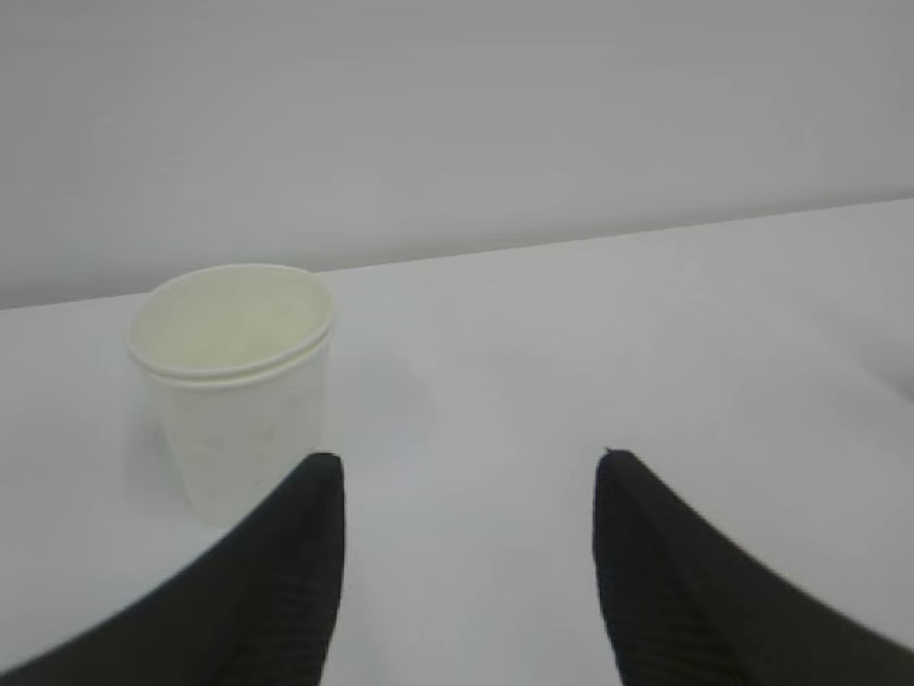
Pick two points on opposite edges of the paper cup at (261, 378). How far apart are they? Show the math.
Real size: about 6.4 cm
Endpoints: (158, 419), (327, 352)
Size in pixels = sqrt((327 - 158)^2 + (419 - 352)^2) = 182 px
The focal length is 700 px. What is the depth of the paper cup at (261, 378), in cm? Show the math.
Depth = focal length * real size / size in pixels = 700 * 6.4 / 182 = 24.6 cm
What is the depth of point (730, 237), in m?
0.553
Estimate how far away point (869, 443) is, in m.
0.354
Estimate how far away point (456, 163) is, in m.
0.486
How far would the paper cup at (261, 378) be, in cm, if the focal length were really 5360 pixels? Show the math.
Depth = focal length * real size / size in pixels = 5360 * 6.4 / 182 = 188.5 cm
